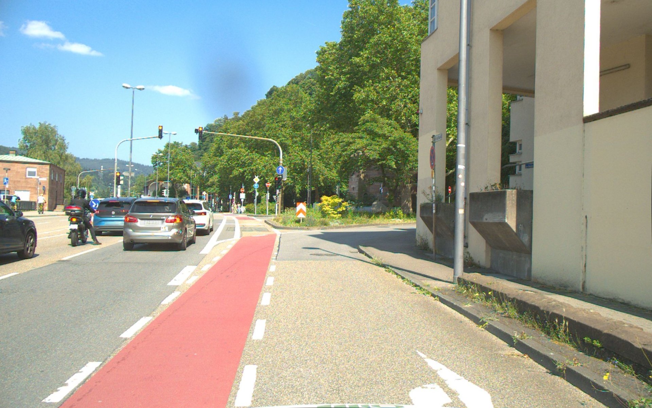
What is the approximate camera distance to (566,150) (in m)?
9.71

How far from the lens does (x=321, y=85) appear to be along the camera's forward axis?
51654 mm

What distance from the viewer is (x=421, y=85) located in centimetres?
1763

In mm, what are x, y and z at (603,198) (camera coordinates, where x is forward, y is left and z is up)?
(8686, -4307, 40)

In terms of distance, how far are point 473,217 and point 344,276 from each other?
3293mm

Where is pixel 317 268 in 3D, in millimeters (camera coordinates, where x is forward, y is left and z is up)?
(12704, 323, -1487)

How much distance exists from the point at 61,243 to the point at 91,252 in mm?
3908

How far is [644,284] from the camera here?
776 cm

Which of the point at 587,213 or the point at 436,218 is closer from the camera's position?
the point at 587,213

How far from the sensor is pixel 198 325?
21.9 ft

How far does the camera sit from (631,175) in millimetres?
8095

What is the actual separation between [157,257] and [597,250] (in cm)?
1064

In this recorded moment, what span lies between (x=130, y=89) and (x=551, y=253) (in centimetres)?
4138

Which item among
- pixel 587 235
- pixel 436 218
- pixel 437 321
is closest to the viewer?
pixel 437 321

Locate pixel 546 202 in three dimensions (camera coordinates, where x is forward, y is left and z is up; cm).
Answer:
(1028, -402, -2)

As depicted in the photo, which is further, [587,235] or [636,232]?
[587,235]

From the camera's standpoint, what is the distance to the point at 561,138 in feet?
32.3

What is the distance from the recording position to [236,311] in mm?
7598

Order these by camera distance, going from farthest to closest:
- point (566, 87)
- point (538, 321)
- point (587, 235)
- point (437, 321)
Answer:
point (566, 87) > point (587, 235) > point (437, 321) > point (538, 321)

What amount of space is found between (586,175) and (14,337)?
851 cm

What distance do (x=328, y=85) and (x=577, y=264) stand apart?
44.2 m

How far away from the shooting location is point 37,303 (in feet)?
26.2
